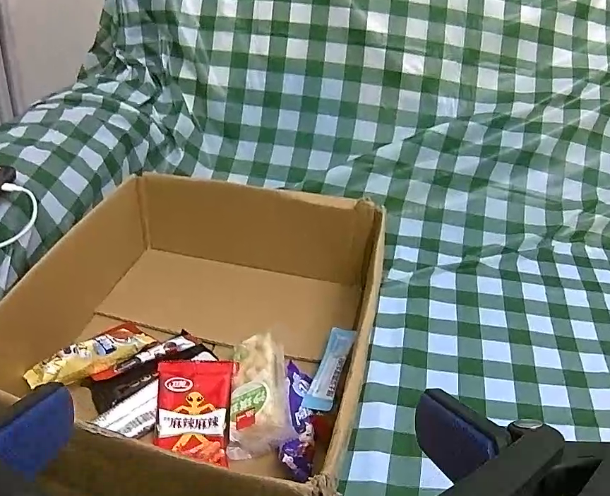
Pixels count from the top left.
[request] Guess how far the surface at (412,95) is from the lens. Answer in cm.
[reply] 77.6
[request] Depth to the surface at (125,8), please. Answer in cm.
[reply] 79.8
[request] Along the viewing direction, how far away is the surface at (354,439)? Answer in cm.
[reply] 43.8
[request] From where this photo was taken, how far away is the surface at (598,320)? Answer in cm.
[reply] 58.1
